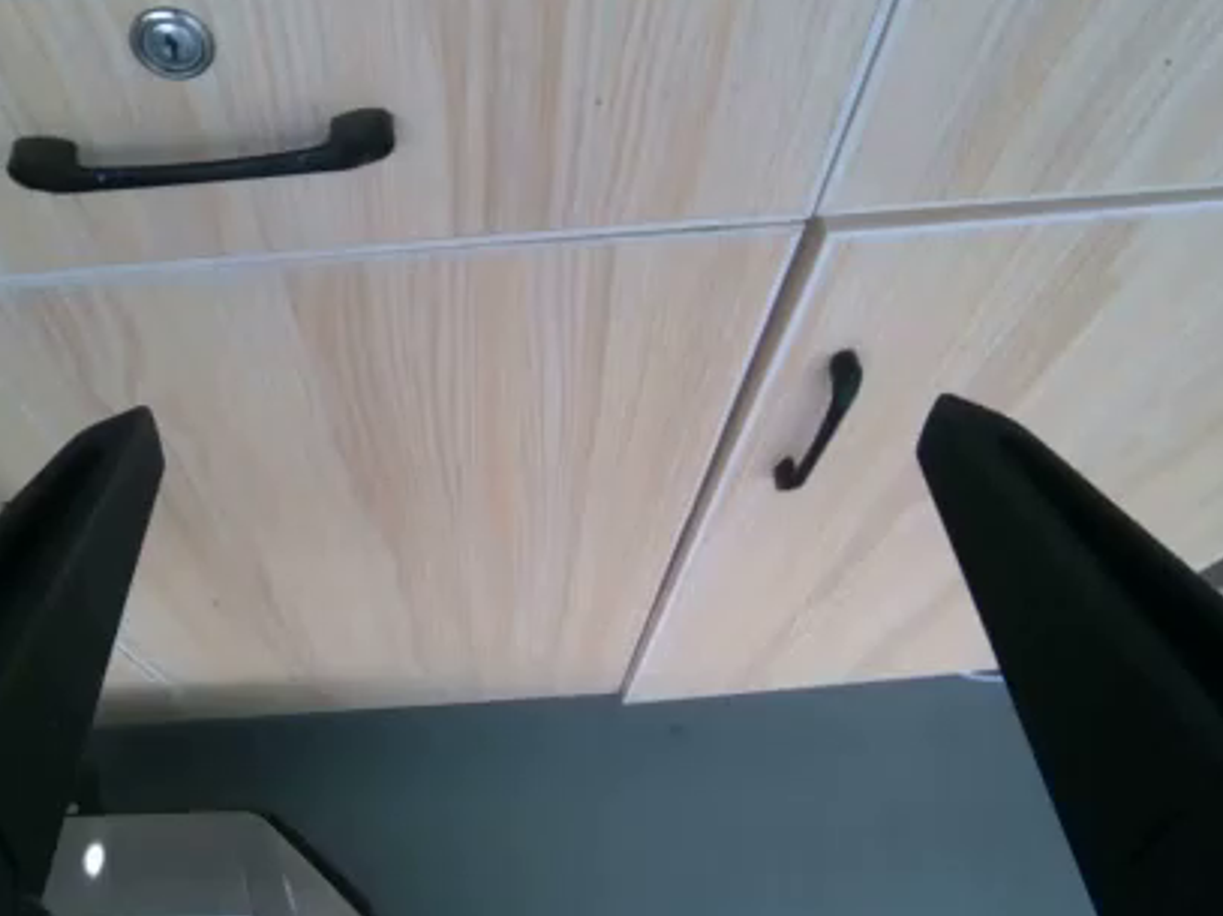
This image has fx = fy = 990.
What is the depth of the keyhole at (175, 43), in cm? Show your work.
True size: about 2.5 cm
Edges: (130, 43), (214, 43)
Size in the image = 214 - 130 = 84 px
Depth = focal length * true size / size in the image = 990 * 2.5 / 84 = 29.5 cm
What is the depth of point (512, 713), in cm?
109.4
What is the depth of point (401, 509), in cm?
66.9
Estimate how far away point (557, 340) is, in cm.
49.1
